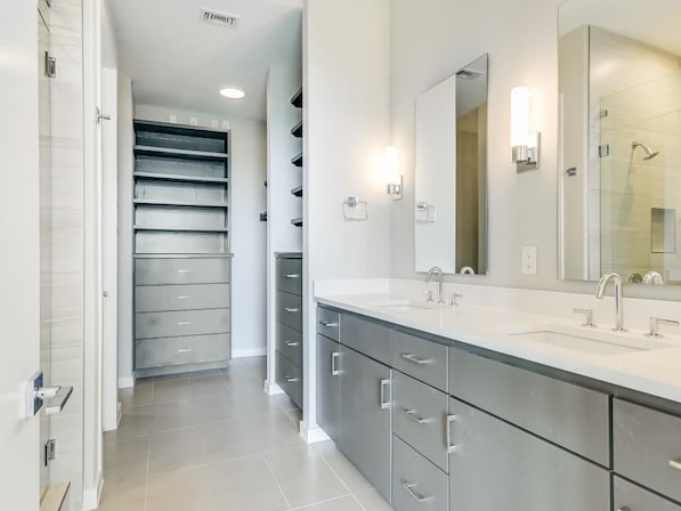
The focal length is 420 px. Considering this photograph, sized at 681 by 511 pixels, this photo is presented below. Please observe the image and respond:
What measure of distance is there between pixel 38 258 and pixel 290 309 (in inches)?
88.5

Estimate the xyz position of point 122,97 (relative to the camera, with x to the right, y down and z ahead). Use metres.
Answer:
(-1.85, -1.34, 3.57)

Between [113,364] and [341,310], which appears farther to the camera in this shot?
[113,364]

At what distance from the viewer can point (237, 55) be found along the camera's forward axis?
325 centimetres

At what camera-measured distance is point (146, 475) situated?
2.17 metres

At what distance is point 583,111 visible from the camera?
155 centimetres

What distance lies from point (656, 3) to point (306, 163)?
1.75 m

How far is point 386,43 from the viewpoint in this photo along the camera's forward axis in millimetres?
2776

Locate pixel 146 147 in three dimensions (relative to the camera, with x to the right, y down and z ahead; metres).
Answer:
(-1.86, -1.03, 4.04)

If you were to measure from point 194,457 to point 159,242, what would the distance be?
8.91 ft

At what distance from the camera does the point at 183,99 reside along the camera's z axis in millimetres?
4166

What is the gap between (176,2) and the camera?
2.58 metres

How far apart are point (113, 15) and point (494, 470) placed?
3.25 meters

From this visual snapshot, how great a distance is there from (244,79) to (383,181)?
1.82 metres

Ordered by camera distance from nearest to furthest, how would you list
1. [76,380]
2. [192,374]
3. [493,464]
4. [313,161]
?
[493,464], [76,380], [313,161], [192,374]

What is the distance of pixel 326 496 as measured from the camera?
1.93 m

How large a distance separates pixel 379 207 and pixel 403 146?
413 millimetres

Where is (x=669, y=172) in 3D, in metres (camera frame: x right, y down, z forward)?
(1.04, -0.26, 1.30)

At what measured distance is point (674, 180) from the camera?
4.21 ft

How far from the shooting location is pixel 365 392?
1968 mm

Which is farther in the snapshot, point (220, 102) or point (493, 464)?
point (220, 102)

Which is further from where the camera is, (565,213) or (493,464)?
(565,213)

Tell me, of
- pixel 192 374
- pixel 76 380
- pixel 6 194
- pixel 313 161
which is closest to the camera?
pixel 6 194
